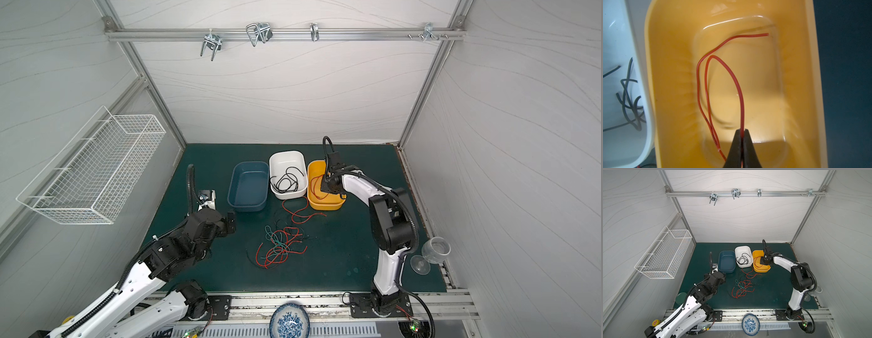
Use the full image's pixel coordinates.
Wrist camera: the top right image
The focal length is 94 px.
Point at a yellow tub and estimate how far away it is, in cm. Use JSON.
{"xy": [668, 72], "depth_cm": 11.7}
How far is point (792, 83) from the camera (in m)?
0.11
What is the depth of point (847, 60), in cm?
12.6
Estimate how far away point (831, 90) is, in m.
0.13
